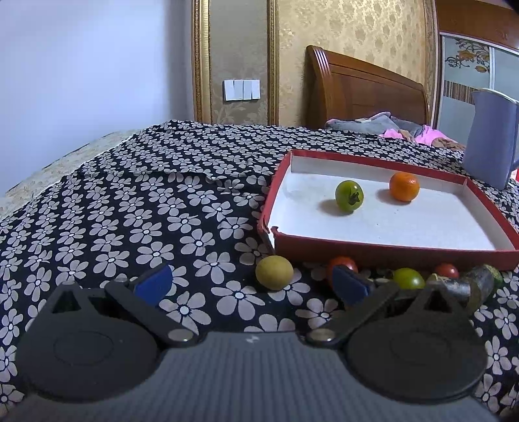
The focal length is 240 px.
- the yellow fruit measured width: 2.6 centimetres
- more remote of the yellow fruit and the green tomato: the green tomato
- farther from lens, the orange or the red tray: the orange
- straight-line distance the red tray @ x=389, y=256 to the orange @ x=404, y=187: 14.3 centimetres
